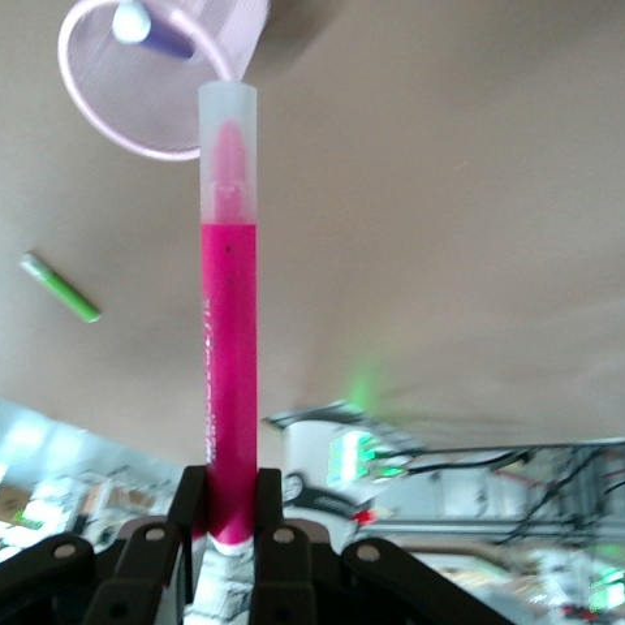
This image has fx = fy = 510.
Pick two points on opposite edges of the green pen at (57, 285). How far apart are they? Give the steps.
Physical size ≈ 12.7 cm
Edges: (23, 256), (96, 319)
Size in pixels = √((96 - 23)² + (319 - 256)²) = 96 px
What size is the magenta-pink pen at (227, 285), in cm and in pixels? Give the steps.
Physical size ≈ 12.3 cm
Edges: (227, 81), (229, 552)
Size in pixels = √((229 - 227)² + (552 - 81)²) = 471 px
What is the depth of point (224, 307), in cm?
12.7
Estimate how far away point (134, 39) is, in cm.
20.6
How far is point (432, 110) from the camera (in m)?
0.33
